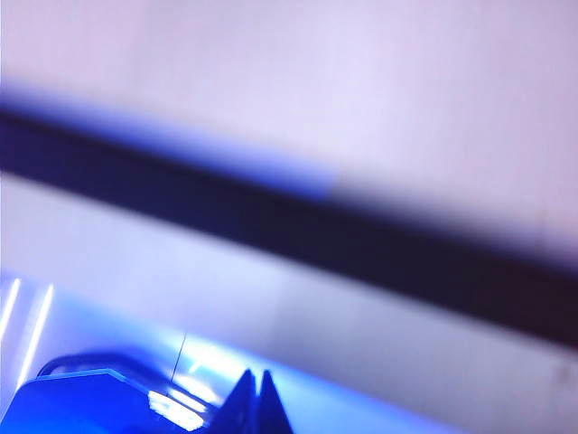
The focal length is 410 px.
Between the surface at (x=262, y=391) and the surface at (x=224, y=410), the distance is 1 centimeter.
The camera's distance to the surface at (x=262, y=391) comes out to 9 centimeters.
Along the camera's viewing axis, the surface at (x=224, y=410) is 8 centimeters out.
